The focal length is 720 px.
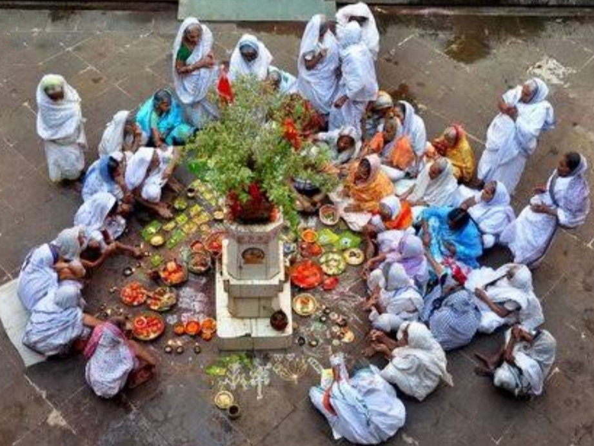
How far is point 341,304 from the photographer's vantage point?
8.22 m

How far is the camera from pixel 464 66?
444 inches

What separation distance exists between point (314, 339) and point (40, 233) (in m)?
3.59

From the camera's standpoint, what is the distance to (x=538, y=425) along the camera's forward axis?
7.45 metres

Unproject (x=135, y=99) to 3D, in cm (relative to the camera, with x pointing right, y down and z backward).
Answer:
(-235, -180, -1044)

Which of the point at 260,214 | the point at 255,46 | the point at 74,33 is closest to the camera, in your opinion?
the point at 260,214

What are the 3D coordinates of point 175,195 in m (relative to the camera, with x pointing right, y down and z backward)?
(-1.55, -0.35, -9.18)

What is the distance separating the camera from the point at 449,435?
7.31 meters

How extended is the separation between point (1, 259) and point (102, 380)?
7.72 feet

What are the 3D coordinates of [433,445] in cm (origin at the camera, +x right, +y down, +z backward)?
(137, 222, -724)

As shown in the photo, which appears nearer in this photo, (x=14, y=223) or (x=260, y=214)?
(x=260, y=214)

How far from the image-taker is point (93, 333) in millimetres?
7145

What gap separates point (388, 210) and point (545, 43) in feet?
17.5

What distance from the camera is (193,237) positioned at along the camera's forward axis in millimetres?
8780

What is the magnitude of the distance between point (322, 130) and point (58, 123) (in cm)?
351

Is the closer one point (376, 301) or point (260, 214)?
point (260, 214)

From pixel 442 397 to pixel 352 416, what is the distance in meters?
1.14

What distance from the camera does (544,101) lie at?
904 cm

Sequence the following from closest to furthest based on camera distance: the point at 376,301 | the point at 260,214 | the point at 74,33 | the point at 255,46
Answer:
the point at 260,214
the point at 376,301
the point at 255,46
the point at 74,33

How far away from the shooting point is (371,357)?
25.6ft

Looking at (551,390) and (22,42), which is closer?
(551,390)

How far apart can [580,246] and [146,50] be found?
6.91m

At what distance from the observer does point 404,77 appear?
1102 centimetres
